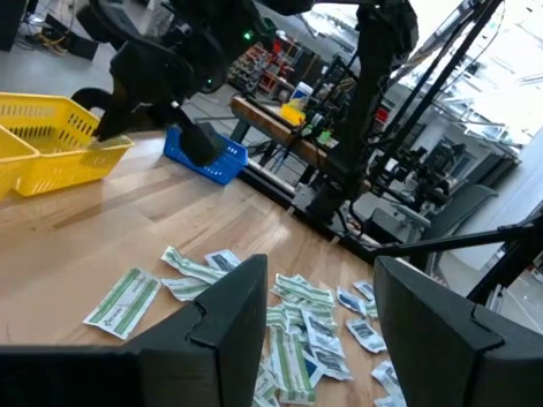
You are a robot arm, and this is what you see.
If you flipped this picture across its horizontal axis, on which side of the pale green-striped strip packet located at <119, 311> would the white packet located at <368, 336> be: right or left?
right
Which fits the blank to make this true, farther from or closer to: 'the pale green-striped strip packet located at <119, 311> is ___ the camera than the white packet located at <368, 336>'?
closer to
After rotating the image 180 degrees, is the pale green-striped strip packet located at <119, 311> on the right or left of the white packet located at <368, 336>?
right
